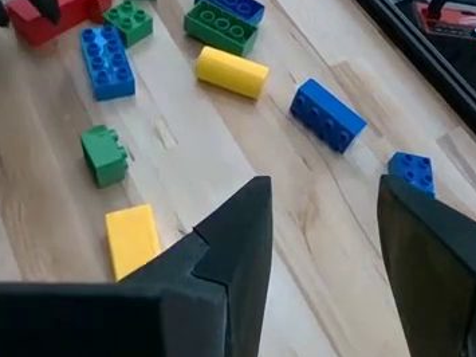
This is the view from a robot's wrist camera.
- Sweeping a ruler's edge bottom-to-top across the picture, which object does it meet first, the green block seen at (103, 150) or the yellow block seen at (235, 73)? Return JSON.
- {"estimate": "the green block"}
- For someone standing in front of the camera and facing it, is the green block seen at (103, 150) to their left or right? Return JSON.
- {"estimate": "right"}
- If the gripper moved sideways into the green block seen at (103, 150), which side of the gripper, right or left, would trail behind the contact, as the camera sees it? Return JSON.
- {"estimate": "right"}
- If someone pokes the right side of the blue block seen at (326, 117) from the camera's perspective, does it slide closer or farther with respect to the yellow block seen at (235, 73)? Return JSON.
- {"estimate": "closer"}
